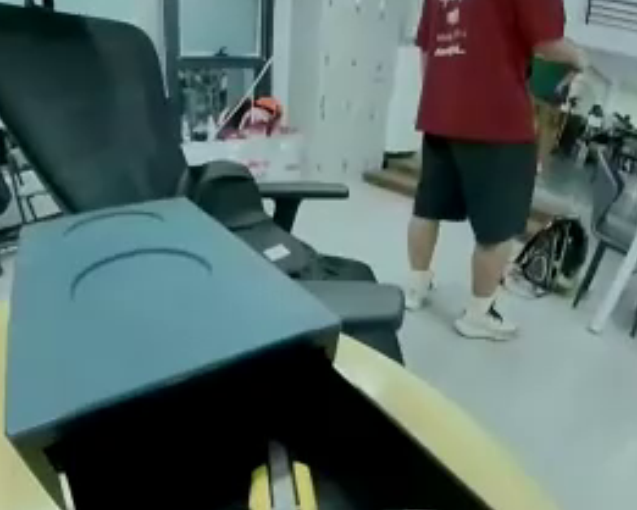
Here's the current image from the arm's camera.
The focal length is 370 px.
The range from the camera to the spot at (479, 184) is 1.17 m.
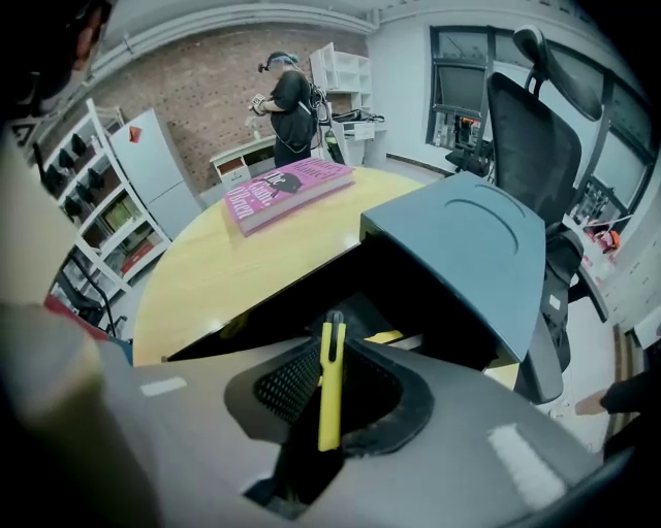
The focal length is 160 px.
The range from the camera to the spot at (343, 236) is 0.20 m.
